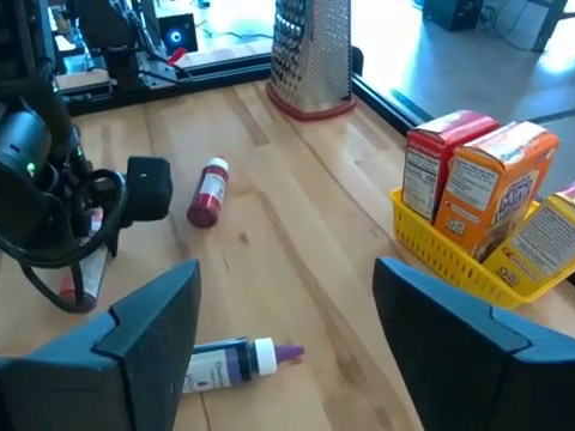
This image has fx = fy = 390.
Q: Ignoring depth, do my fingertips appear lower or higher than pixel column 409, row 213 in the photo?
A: lower
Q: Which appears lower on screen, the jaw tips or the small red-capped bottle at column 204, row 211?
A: the jaw tips
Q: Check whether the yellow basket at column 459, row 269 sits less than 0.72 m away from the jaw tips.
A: yep
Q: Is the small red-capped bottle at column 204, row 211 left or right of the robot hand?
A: left
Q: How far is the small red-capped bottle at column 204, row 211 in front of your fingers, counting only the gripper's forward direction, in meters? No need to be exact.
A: 0.30
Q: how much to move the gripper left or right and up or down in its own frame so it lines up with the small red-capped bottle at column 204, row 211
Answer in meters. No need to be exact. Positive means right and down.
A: (-0.07, 0.09)
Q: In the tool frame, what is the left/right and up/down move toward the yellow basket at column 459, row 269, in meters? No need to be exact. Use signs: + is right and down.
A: (0.17, 0.11)
